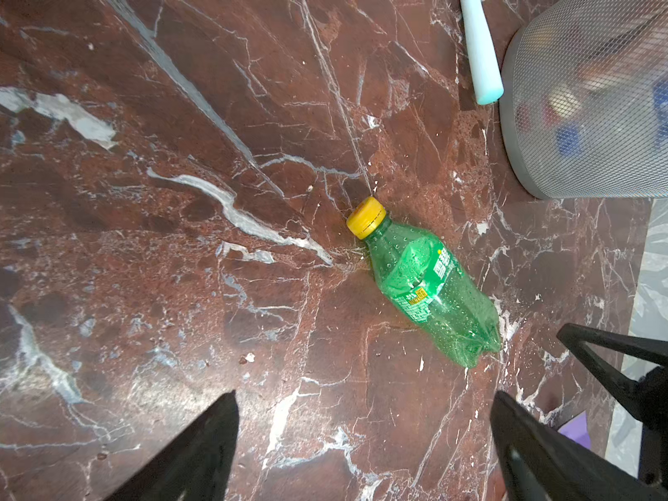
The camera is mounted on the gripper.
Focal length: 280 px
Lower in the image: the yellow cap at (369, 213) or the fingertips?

the fingertips

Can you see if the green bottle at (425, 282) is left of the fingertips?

no

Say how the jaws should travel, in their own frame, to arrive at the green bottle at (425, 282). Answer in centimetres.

right 4.7 cm; down 2.5 cm; forward 11.2 cm

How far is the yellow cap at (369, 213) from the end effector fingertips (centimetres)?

roughly 13.6 cm

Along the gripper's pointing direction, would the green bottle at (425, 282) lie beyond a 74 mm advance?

yes

